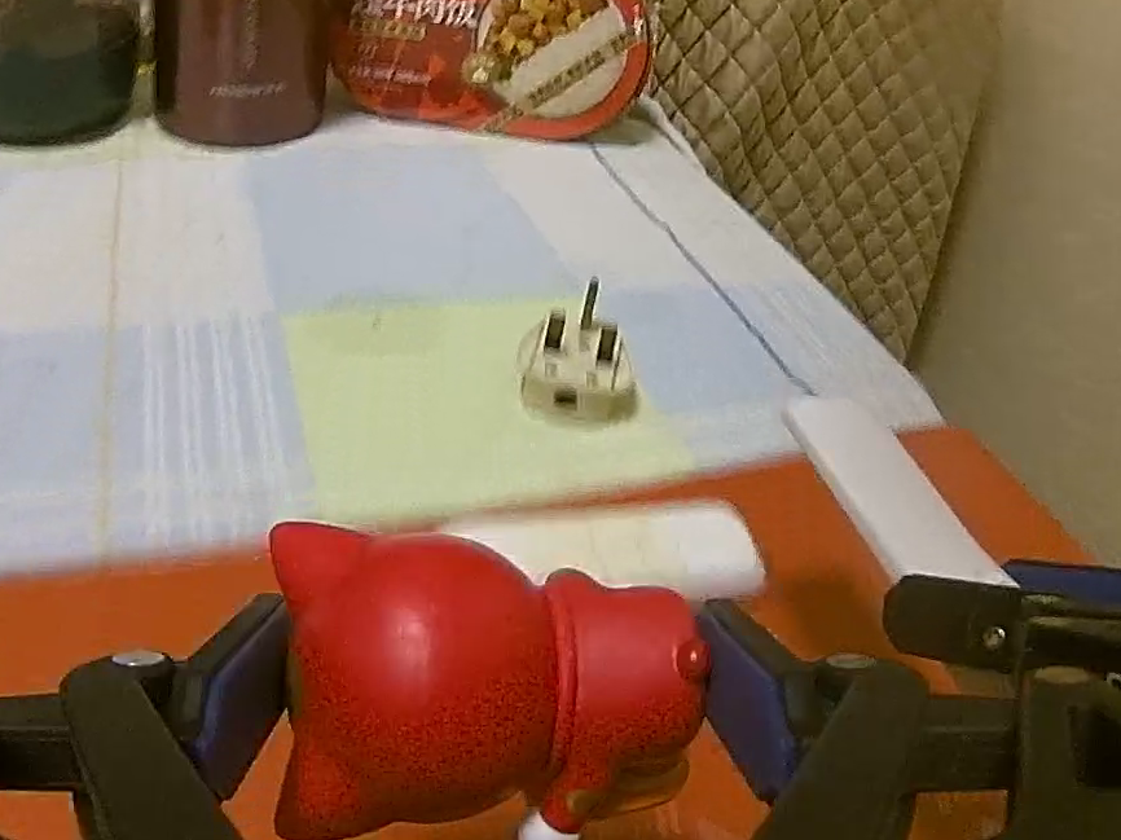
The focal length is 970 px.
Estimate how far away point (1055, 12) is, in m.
0.798
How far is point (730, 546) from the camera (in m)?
0.327
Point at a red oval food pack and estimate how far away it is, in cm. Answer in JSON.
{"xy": [493, 33], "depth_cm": 59.2}
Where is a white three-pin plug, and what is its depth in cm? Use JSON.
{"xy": [577, 375], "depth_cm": 39.0}
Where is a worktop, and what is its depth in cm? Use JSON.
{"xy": [215, 285], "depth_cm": 44.1}
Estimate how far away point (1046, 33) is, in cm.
81.5
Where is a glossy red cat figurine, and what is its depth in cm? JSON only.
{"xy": [487, 699], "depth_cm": 12.5}
